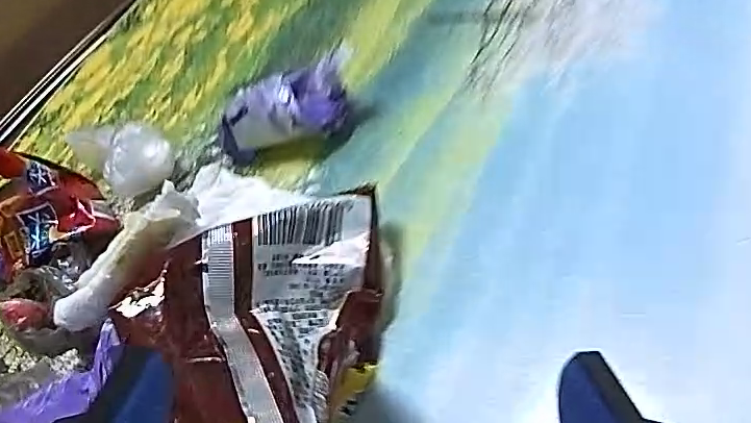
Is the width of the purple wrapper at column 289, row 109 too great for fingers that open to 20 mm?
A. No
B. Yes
B
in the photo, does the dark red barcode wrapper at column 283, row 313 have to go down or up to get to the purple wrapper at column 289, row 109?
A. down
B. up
B
